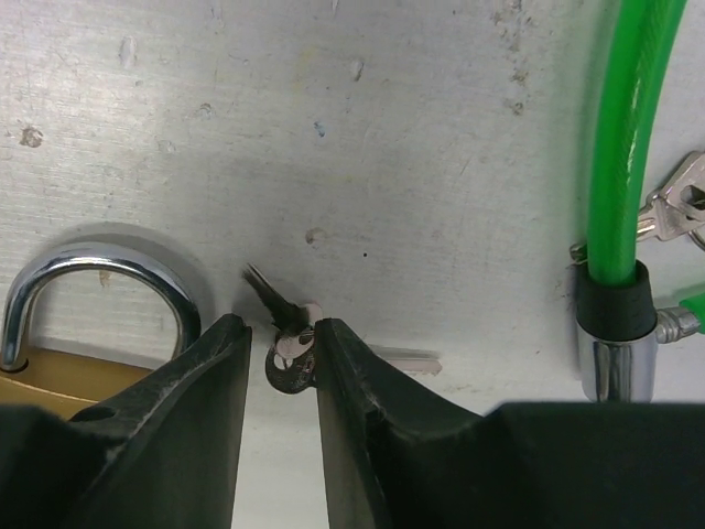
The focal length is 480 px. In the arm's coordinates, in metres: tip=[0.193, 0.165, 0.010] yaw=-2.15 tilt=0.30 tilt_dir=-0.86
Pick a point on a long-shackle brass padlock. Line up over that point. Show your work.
Long-shackle brass padlock: at (57, 380)
Going straight down, the gripper lands at: (279, 314)
Gap right in the picture ≈ -0.068 m
Gap up in the picture ≈ -0.012 m
Picture right, in the arm's axes = (cos(yaw), sin(yaw)) = (cos(-2.15), sin(-2.15)) = (-0.547, -0.837)
Picture up, in the arm's axes = (-sin(yaw), cos(yaw)) = (0.837, -0.547)
Move = gap right × picture right + gap up × picture up = -0.068 × (-0.547, -0.837) + (-0.012) × (0.837, -0.547) = (0.027, 0.063) m
New position = tip + move = (0.193, 0.165) + (0.027, 0.063) = (0.220, 0.228) m
Length of the move = √(0.027² + 0.063²) = 0.069 m
Already lined up (within 0.02 m)? 0.069 ≥ 0.02, so no
